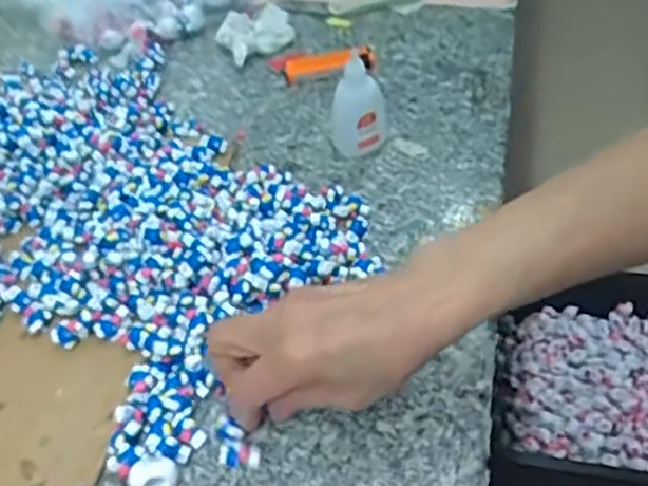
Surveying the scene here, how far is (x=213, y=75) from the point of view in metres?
0.71

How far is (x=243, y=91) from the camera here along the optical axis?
2.247 ft

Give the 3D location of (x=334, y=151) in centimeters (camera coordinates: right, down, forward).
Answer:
(0.8, -7.4, 59.8)

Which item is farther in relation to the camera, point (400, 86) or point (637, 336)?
point (637, 336)

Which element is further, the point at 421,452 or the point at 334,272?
the point at 334,272

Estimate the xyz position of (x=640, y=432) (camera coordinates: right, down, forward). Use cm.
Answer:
(46.1, 27.6, 106.6)

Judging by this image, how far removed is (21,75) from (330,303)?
1.618ft

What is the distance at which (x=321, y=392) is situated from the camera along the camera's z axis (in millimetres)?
388

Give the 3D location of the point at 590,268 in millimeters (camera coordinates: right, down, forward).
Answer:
(141, 14, 387)

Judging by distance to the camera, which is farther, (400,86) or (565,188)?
(400,86)

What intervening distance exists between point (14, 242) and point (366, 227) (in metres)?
0.26

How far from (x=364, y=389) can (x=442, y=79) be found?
366 millimetres

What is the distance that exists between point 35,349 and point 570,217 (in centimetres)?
34.3

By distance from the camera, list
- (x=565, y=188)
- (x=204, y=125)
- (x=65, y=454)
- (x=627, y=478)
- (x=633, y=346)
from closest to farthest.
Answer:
(x=565, y=188)
(x=65, y=454)
(x=204, y=125)
(x=627, y=478)
(x=633, y=346)

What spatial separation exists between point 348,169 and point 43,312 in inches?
9.78

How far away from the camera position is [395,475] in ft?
1.32

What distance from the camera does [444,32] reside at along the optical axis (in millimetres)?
716

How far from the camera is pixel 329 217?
1.745 ft

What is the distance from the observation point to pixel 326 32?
29.46 inches

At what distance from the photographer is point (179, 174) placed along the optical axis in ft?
1.84

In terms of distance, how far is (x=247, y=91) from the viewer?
2.244 ft

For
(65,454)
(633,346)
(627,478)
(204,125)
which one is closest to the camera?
(65,454)

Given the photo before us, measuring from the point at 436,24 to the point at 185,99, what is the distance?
10.12 inches
